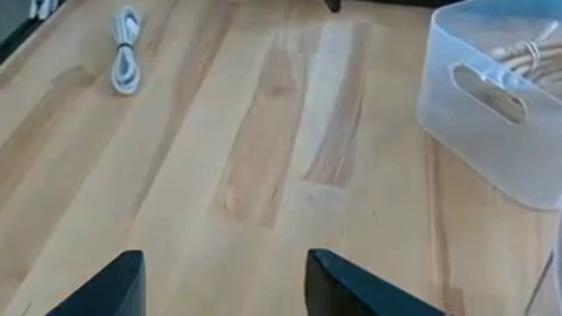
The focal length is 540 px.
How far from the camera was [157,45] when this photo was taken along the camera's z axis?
19.39 inches

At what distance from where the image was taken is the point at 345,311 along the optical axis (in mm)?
94

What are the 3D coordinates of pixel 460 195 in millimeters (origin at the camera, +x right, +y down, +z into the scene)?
(114, 25, 373)

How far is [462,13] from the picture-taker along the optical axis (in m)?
0.399

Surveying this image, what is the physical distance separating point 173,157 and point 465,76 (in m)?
0.197

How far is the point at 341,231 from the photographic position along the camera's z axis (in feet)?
1.116

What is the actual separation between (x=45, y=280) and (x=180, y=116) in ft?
0.564

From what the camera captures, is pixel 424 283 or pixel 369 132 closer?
pixel 424 283

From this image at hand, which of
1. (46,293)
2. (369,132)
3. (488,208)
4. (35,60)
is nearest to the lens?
(46,293)

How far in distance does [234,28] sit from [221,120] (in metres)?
0.144

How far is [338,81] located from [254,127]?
96 mm

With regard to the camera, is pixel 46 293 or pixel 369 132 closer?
pixel 46 293

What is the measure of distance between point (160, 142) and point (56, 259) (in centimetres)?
12.3

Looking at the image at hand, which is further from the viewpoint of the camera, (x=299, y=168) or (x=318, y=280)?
(x=299, y=168)

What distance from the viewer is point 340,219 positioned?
1.139ft

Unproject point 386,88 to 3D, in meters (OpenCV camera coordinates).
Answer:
(0.083, -0.056, 0.462)

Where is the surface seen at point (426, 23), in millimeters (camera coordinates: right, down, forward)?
(133, -126, 548)

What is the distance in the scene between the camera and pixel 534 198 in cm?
36.4

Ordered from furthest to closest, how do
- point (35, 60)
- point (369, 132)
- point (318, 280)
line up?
1. point (35, 60)
2. point (369, 132)
3. point (318, 280)

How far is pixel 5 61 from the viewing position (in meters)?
0.458

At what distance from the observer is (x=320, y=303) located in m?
0.107

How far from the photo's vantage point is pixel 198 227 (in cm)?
33.1

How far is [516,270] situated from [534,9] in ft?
0.691
